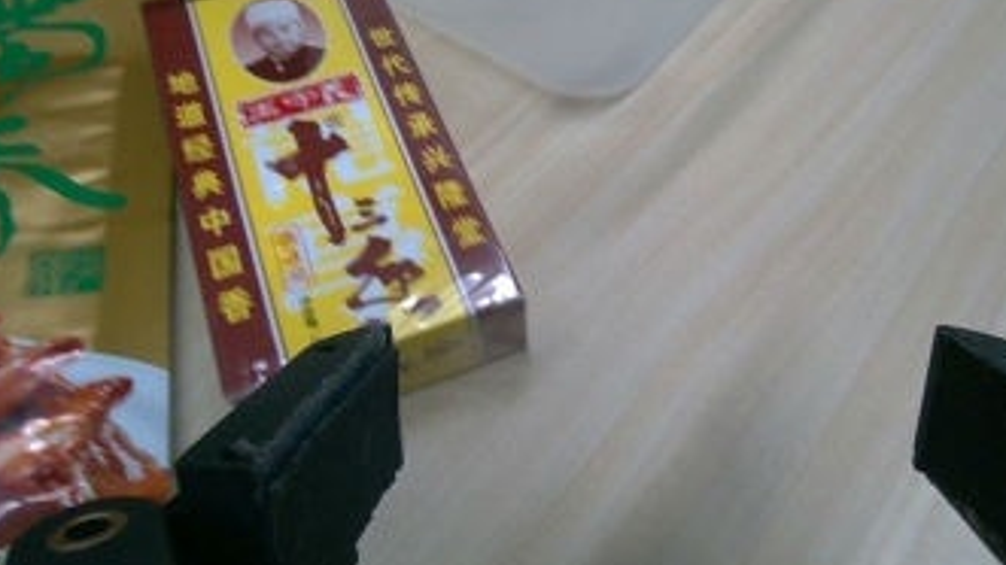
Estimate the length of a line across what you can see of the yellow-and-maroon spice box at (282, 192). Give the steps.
Physical size ≈ 5.9 cm
Endpoints: (183, 215), (456, 154)
Apparent size = √((456 - 183)² + (215 - 154)²) = 280 px
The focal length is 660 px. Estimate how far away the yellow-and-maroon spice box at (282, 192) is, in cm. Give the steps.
Distance from the camera = focal length · physical size / apparent size = 660 · 5.9 / 280 = 13.9 cm
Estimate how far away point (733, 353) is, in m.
0.160
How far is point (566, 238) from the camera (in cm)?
17.2
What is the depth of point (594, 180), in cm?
18.1
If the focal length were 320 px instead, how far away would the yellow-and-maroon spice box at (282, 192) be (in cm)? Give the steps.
Distance from the camera = focal length · physical size / apparent size = 320 · 5.9 / 280 = 6.7 cm
